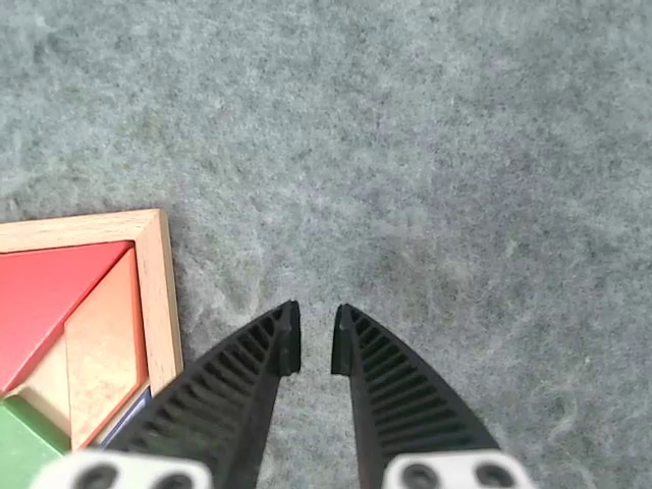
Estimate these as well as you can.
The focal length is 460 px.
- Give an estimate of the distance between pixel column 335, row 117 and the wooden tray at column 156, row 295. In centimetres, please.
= 9.4
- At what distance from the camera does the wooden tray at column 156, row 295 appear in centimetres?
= 16.3
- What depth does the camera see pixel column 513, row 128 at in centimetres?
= 18.0
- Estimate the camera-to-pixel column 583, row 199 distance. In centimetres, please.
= 18.0
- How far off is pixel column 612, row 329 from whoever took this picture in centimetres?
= 17.9
